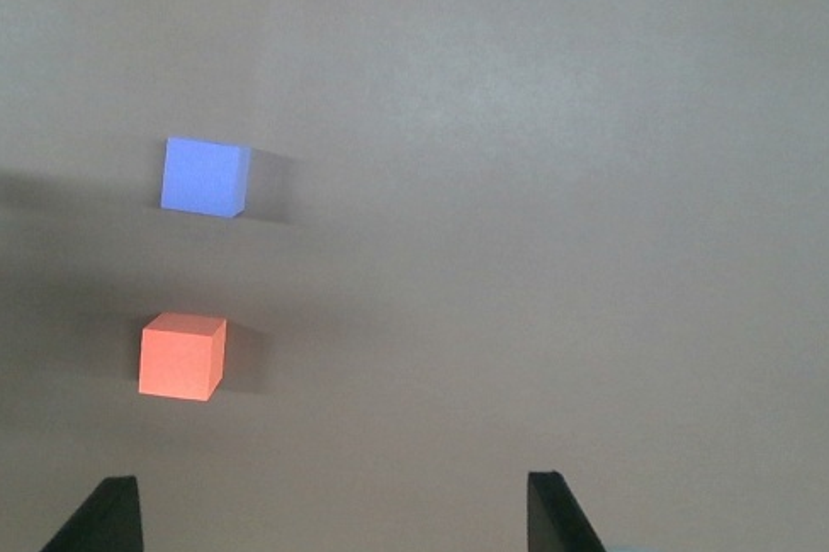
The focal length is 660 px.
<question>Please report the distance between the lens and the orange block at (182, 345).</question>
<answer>Somewhere near 57.8 cm.</answer>
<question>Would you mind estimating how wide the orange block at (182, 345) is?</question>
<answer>7.1 cm wide.</answer>
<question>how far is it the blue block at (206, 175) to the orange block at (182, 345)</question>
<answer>Around 15.2 cm, point to point.</answer>
